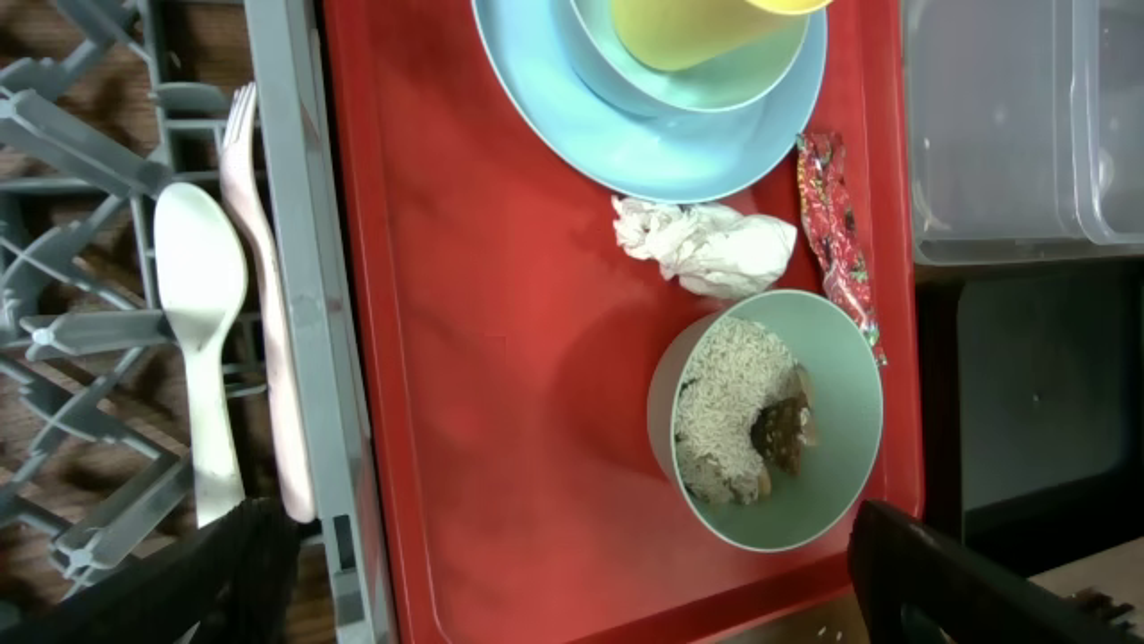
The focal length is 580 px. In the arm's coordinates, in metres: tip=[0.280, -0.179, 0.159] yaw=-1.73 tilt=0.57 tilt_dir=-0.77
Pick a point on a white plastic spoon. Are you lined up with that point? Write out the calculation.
White plastic spoon: pixel (199, 340)
Where the gripper would land: (438, 399)
Gap right in the picture ≈ -0.083 m
Gap up in the picture ≈ 0.026 m
Picture right, in the arm's axes = (cos(yaw), sin(yaw)) = (cos(-1.73), sin(-1.73)) = (-0.159, -0.987)
Picture up, in the arm's axes = (-sin(yaw), cos(yaw)) = (0.987, -0.159)
Move = gap right × picture right + gap up × picture up = -0.083 × (-0.159, -0.987) + 0.026 × (0.987, -0.159) = (0.039, 0.078) m
Goal = tip + move = (0.280, -0.179) + (0.039, 0.078) = (0.319, -0.101) m
Distance to move = √(0.039² + 0.078²) = 0.087 m
Lined up (within 0.02 m)? 0.087 ≥ 0.02, so no
